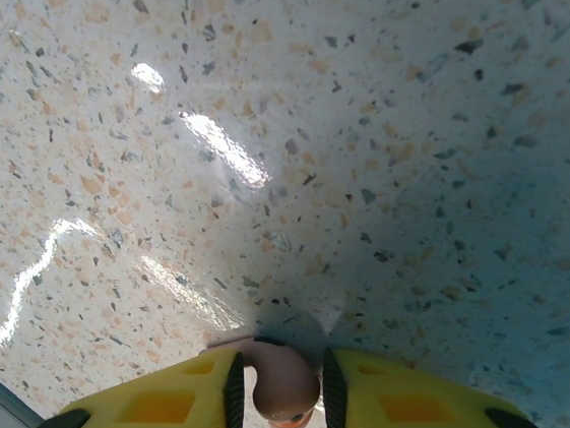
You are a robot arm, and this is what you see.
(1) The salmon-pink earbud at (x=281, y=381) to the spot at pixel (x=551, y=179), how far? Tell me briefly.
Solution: I get 63 millimetres.
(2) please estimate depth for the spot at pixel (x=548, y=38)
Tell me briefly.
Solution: 56 millimetres, roughly.
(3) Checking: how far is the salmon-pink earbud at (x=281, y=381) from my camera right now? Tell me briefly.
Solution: The depth is 84 millimetres.
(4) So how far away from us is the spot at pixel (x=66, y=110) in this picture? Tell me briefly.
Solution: The depth is 84 millimetres.
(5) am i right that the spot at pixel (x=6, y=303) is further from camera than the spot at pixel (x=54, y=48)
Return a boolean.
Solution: True
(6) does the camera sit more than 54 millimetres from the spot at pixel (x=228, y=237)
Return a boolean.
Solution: True
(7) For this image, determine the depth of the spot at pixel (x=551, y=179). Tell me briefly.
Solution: Looks like 63 millimetres.
